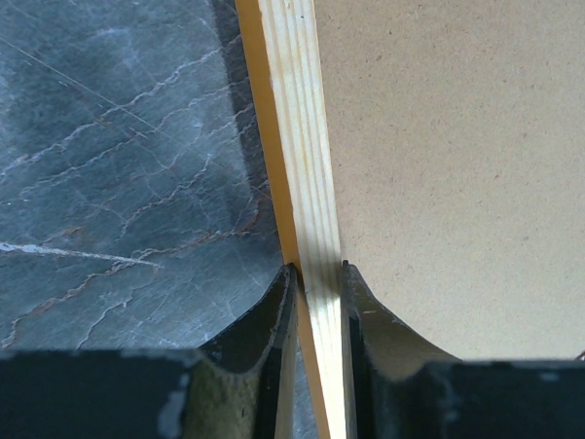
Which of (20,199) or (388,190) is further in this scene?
(388,190)

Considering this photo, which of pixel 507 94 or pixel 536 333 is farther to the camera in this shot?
pixel 536 333

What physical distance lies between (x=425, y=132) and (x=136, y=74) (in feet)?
0.318

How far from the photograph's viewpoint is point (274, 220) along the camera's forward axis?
149mm

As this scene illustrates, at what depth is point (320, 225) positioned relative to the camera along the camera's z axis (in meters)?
0.137

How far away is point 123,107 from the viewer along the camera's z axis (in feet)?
0.377

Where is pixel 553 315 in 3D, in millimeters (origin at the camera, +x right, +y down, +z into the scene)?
(164, 61, 251)

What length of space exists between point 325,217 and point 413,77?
5.6 centimetres

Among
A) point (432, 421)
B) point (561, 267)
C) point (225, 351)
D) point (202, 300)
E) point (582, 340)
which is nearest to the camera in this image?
point (432, 421)

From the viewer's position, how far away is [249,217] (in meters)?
0.145

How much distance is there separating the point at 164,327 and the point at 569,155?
0.642 feet

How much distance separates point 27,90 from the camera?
10.5 cm

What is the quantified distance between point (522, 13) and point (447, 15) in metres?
0.036

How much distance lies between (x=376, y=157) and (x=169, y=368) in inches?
4.82

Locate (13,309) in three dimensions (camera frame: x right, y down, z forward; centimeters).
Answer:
(-7.9, 2.5, 12.5)

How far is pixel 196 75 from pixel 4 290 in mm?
80

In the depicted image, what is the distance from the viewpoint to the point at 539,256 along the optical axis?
0.216 m

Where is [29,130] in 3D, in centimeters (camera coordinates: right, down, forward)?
(-6.5, -2.2, 10.9)

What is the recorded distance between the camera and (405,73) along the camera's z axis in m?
0.137

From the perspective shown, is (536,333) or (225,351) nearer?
(225,351)

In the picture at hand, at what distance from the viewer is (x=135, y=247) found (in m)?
0.133

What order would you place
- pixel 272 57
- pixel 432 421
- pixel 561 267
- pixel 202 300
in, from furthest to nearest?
pixel 561 267
pixel 202 300
pixel 272 57
pixel 432 421

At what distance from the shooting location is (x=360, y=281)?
124 millimetres
